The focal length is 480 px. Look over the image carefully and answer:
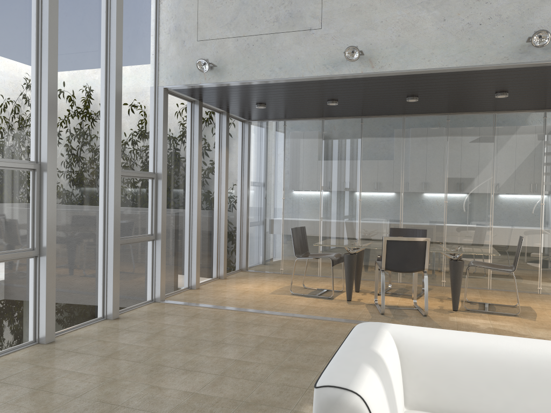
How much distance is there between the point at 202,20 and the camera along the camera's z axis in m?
5.73

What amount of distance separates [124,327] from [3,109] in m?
2.33

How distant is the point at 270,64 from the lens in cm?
545

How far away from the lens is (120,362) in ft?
12.6

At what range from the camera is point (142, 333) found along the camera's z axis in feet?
15.2

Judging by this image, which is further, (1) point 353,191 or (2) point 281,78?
(1) point 353,191

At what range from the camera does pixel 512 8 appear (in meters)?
4.62

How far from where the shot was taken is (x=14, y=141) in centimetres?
402

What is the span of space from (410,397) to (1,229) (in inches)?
135

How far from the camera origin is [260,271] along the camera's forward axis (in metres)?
8.50

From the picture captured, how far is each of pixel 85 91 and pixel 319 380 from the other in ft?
13.4

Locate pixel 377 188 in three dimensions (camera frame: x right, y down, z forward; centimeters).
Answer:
(166, -29, 778)

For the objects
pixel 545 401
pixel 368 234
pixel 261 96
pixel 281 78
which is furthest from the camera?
pixel 368 234

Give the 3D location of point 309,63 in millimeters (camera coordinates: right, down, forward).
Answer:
(373, -1592, 5296)

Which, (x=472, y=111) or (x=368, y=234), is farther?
(x=368, y=234)

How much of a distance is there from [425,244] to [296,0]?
3133 mm

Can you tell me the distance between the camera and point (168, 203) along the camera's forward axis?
6.32m

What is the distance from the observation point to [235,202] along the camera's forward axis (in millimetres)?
8362

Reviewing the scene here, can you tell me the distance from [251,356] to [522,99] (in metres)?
4.87

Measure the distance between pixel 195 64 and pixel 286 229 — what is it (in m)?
3.49

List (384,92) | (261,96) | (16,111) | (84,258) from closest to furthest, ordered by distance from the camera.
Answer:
(16,111)
(84,258)
(384,92)
(261,96)

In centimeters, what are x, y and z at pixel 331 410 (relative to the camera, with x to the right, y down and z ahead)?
(20, 72, 168)

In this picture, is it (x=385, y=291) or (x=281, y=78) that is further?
(x=385, y=291)
